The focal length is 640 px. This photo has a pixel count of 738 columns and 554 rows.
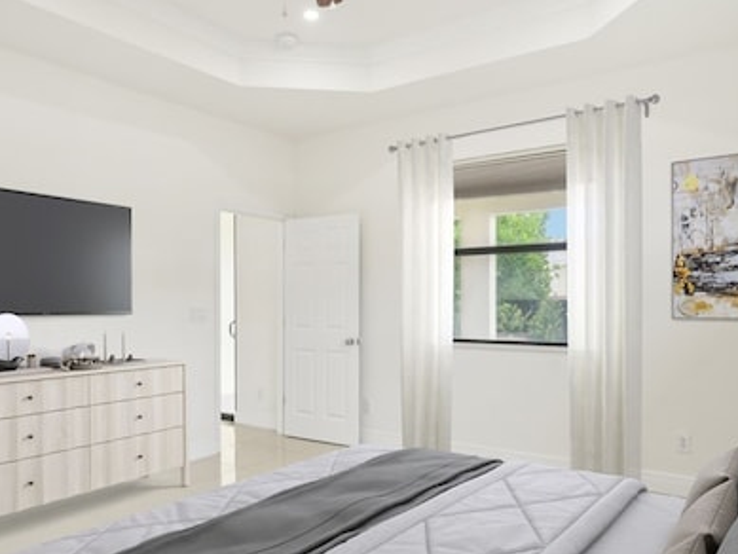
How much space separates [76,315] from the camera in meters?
4.09

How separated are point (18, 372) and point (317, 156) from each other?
3.14 m

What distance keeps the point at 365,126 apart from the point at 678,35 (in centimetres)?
247

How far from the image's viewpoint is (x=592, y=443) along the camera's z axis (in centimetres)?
400

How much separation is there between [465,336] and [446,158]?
4.59ft

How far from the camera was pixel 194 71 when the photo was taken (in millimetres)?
4163

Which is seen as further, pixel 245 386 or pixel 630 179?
pixel 245 386

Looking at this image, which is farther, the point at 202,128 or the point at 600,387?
the point at 202,128

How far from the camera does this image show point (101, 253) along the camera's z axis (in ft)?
13.9

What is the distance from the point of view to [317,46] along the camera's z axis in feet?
14.6

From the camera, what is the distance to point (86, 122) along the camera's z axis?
166 inches

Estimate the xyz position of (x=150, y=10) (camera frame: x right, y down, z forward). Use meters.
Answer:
(-1.27, -1.55, 3.79)

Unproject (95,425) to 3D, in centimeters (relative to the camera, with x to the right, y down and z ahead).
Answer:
(-158, 87, 363)

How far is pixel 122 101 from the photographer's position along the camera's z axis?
443cm

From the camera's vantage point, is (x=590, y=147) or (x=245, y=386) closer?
(x=590, y=147)

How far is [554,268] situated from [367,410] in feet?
6.39

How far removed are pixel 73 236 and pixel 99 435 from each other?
4.24 ft

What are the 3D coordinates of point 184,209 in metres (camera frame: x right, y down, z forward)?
(-1.39, -0.50, 4.83)

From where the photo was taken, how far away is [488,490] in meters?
1.99

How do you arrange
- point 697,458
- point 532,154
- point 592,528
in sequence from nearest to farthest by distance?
point 592,528
point 697,458
point 532,154

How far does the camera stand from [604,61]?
403 cm

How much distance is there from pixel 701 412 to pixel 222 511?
316cm

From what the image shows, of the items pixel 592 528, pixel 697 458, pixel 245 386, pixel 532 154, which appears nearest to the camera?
pixel 592 528
